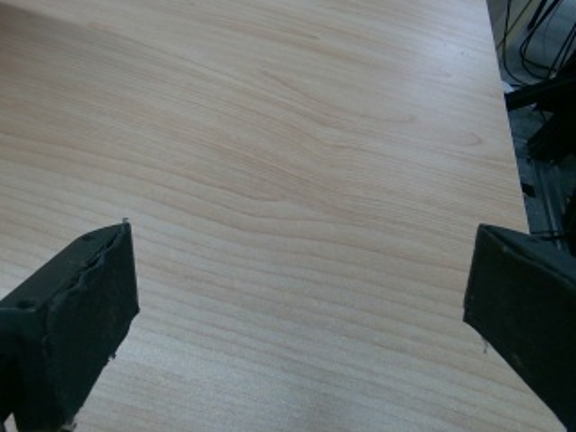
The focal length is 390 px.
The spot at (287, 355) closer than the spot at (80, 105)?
Yes.
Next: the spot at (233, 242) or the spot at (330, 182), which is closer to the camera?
Between the spot at (233, 242) and the spot at (330, 182), the one more in the foreground is the spot at (233, 242).
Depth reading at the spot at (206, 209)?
From the viewpoint of this photo, the spot at (206, 209) is 6.9 inches away.
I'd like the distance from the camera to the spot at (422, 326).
The picture puts the spot at (422, 326) at a depth of 6.4 inches.
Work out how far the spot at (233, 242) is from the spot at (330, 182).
Measured point to point, the spot at (233, 242) and the spot at (330, 182) are 2.4 inches apart.
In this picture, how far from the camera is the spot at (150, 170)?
Judging by eye, the spot at (150, 170) is 7.2 inches from the camera.
